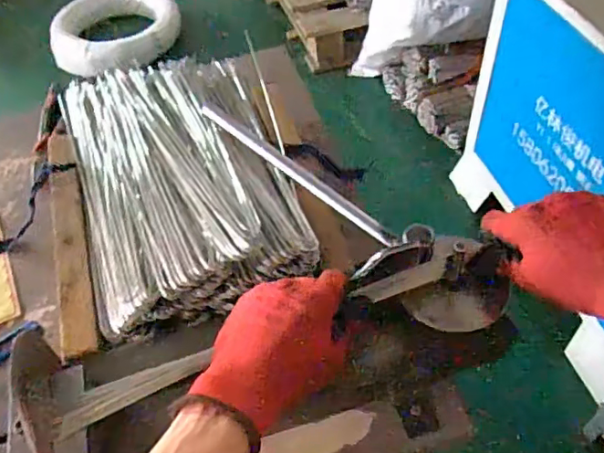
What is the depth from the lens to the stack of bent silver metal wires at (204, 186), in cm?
58.7
